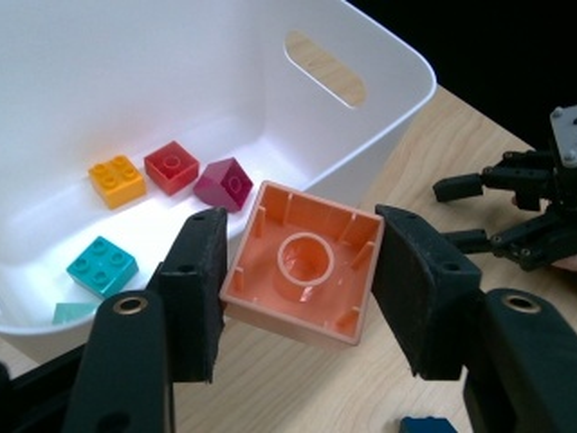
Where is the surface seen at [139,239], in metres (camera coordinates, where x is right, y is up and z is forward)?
(-0.112, -0.017, 0.287)

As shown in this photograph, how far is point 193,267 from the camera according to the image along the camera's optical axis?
0.243ft

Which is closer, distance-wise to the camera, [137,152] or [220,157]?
[137,152]

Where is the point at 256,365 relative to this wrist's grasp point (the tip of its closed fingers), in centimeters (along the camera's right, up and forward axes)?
(-2.3, -9.2, 14.8)

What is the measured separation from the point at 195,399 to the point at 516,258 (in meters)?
0.254

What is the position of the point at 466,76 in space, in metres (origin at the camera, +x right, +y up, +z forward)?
(0.425, 0.337, 0.969)

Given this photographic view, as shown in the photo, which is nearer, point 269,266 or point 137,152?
point 269,266

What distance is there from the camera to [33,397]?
0.192 feet

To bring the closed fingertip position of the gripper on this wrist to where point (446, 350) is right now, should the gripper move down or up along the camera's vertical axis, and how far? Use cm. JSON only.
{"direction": "down", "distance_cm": 1.8}

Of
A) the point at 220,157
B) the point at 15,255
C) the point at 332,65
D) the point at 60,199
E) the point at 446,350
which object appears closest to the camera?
the point at 446,350

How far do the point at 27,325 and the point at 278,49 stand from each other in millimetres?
261

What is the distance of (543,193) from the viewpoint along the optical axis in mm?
331

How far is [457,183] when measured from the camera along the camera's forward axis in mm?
364

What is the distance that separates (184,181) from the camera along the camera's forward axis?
30.8cm

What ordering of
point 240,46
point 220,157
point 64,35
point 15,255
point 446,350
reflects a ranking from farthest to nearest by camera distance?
point 220,157
point 240,46
point 15,255
point 64,35
point 446,350

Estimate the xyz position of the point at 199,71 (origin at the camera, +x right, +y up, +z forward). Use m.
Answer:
(-0.074, 0.120, 0.319)

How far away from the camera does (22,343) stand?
11.5cm

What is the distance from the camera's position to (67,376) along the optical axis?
63 millimetres

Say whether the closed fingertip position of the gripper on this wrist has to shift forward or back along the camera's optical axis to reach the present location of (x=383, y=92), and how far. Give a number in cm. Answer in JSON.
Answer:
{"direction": "forward", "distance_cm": 15.2}

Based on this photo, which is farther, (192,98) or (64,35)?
(192,98)

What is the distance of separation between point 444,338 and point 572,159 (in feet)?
0.792

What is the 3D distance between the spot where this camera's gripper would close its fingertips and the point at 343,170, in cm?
7.9

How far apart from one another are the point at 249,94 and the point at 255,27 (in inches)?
2.39

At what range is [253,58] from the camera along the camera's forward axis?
1.084 feet

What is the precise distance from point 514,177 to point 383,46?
173mm

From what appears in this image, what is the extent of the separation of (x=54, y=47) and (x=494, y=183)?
35.5 centimetres

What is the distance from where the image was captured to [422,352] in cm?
7.8
